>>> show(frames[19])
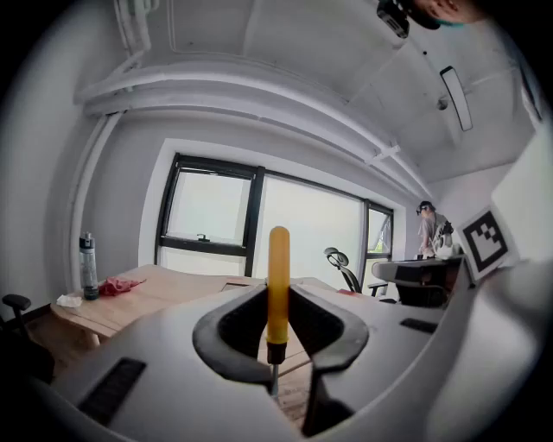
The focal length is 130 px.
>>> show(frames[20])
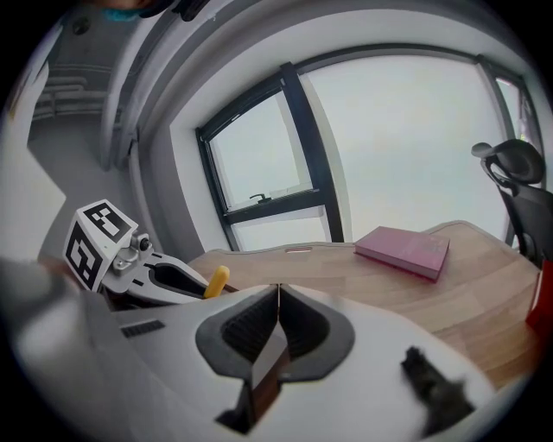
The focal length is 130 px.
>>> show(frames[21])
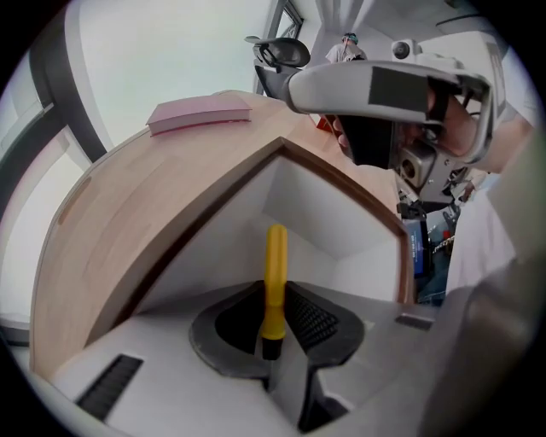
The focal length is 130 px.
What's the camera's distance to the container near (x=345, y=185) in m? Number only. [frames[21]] 0.08
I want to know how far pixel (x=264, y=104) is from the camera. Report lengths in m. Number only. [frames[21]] 0.37
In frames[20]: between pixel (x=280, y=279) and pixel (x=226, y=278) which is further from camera pixel (x=280, y=279)
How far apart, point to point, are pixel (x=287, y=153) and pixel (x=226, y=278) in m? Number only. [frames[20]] 0.85
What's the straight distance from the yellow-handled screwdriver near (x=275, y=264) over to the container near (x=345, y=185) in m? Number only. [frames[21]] 0.08
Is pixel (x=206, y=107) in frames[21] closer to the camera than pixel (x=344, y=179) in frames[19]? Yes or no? Yes.
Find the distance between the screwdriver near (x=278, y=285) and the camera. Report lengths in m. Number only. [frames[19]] 0.10
